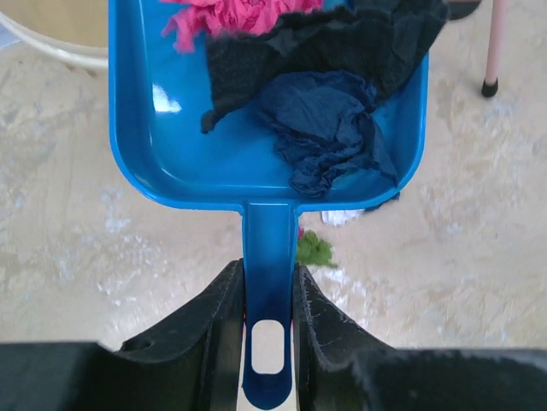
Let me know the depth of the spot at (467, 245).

About 18.3 inches.

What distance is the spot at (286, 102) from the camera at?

About 5.2 inches.

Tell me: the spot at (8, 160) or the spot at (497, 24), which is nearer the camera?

The spot at (497, 24).

